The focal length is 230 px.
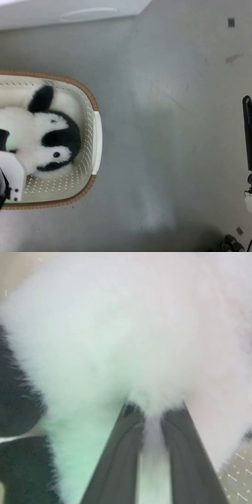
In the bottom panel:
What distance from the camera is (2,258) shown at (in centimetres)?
18.5

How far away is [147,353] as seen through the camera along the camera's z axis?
0.089 metres

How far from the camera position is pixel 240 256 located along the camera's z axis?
102mm

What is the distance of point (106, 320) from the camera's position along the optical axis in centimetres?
9.1

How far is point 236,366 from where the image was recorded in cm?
10.1

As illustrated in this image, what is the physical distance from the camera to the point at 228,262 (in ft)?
0.338

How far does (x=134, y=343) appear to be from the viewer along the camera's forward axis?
90mm

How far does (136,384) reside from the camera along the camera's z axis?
9.0 cm
